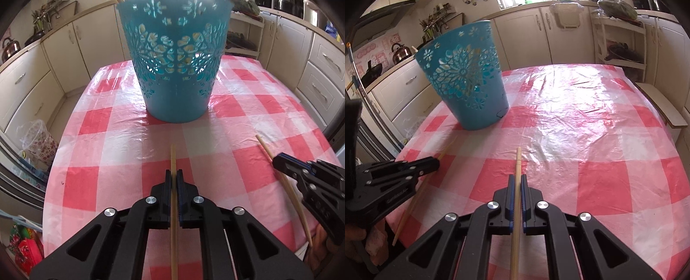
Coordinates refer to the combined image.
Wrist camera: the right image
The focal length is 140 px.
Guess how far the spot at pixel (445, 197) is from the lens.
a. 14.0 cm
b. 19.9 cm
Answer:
a
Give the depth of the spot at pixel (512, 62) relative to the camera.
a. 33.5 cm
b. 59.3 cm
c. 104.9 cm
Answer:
c
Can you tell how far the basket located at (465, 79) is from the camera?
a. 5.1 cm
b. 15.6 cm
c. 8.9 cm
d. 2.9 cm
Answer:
b
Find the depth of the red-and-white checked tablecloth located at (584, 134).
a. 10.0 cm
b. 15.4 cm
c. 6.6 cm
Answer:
b
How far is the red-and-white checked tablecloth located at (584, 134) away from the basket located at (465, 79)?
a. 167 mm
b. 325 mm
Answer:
a
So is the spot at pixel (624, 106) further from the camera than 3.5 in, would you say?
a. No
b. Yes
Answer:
b
